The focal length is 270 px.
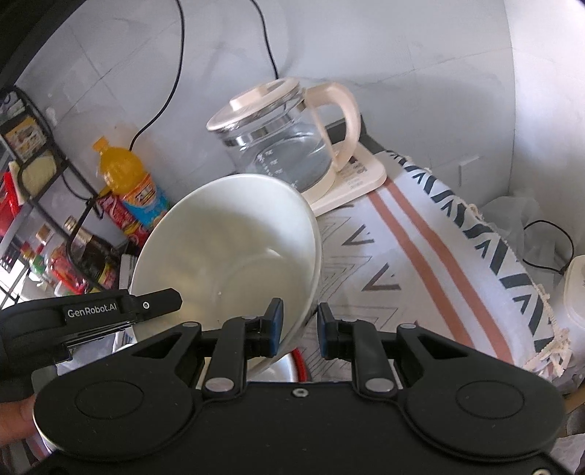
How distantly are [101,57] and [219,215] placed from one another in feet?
1.526

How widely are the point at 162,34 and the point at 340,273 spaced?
19.96 inches

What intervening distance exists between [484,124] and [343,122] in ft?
1.537

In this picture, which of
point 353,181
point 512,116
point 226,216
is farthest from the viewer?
point 512,116

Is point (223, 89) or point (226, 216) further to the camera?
point (223, 89)

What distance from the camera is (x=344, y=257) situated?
0.356 metres

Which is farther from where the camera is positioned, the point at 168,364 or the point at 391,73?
the point at 391,73

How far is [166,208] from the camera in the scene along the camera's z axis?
19.58 inches

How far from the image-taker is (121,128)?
1.395 ft

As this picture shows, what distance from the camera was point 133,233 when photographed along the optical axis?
0.510 meters

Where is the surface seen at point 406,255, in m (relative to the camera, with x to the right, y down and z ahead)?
(0.130, 0.018, 0.317)

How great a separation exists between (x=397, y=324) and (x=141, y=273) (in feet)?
0.818

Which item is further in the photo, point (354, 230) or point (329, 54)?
point (329, 54)

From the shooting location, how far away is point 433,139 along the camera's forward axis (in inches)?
24.38

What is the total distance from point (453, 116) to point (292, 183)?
521 millimetres

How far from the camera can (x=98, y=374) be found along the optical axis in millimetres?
49

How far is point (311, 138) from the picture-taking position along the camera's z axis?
0.366 metres

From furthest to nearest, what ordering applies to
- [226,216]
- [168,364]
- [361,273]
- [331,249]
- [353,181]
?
[353,181]
[331,249]
[361,273]
[226,216]
[168,364]

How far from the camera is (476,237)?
28.1 cm

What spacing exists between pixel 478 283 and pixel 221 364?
0.289 metres

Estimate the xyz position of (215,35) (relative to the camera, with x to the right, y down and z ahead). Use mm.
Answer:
(-153, -368, 366)

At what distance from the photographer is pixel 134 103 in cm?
40.3

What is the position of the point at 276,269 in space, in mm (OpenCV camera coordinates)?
(-17, 21, 199)
